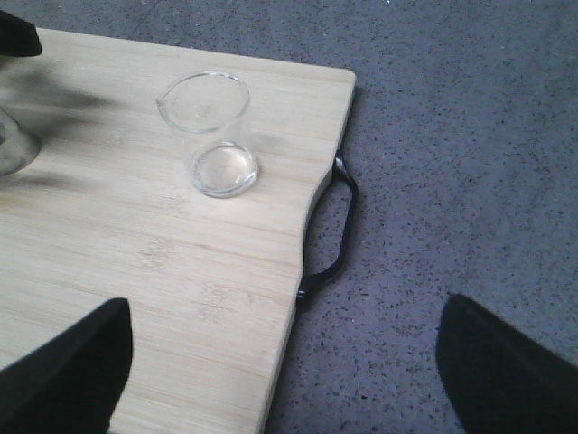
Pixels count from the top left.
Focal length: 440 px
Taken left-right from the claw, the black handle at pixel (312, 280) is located 1.2 centimetres to the right.
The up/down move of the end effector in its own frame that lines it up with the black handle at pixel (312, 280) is 5.1 centimetres down.
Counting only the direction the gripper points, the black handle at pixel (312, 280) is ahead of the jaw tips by 11.3 centimetres.
